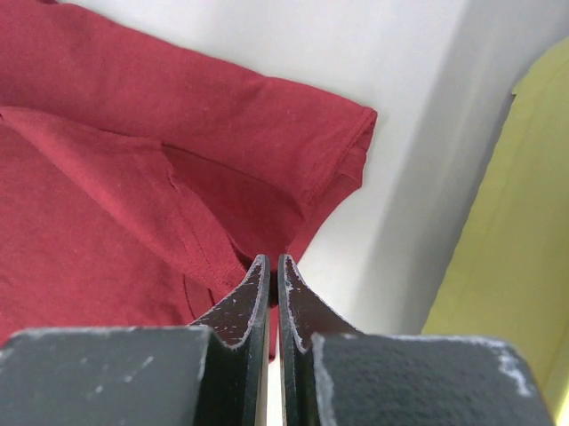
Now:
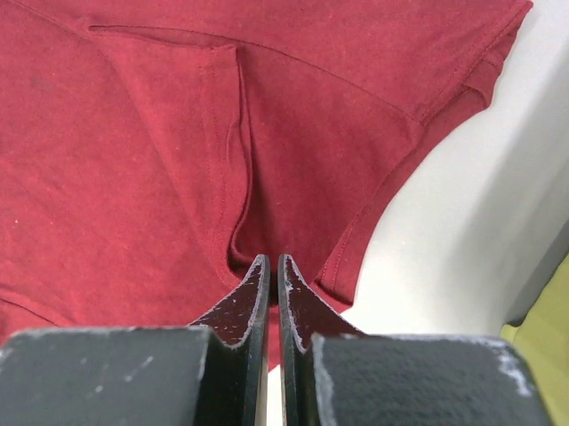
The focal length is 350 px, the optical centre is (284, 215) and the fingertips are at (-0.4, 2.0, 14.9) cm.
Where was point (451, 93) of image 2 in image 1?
[328, 180]
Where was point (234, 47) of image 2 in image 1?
[158, 140]
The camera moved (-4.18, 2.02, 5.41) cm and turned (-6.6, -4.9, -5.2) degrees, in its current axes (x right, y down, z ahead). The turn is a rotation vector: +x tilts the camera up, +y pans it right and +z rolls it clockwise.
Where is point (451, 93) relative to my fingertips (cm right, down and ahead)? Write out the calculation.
Match in image 1: (328, 180)
Lens distortion: small
With the camera's turn undone = (328, 180) rotated by (6.6, 4.9, 5.2) degrees = (365, 143)
Shift in x = 365 - 451 = -86 px
Pixels from centre = 365 - 284 = 81 px
Depth = (focal length × move right - pixels from centre × move ahead) / shift = (350 × (-4.18) - 81 × 5.41) / (-86) = (-1463 - 438.21) / (-86) = -1901.21 / (-86) = 22.1 cm
Right of the camera ≈ 10.7 cm
Down from the camera ≈ -7.8 cm
Offset = (right, down, depth) - fingertips = (10.7, -7.8, 22.1) - (-0.4, 2.0, 14.9) = (11.1, -9.8, 7.2) cm
Is that point where the fingertips would close? no
